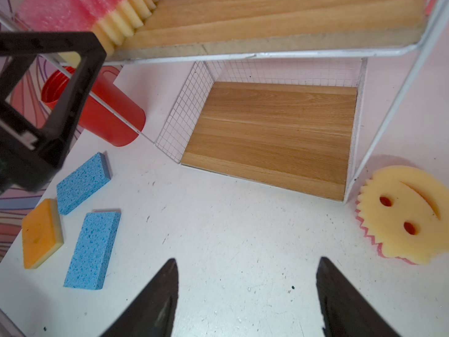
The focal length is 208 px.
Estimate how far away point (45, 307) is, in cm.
37.2
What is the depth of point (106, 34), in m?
0.154
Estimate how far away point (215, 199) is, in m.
0.361
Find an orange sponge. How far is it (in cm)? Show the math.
Pixel: (42, 233)
Endpoints: (40, 203), (44, 261)
Size in pixels = √((44 − 40)² + (261 − 203)²) = 58 px
Actual size ≈ 11.8 cm
Distance from the camera = focal length × actual size ÷ size in pixels = 208 × 11.8 ÷ 58 = 42.3 cm
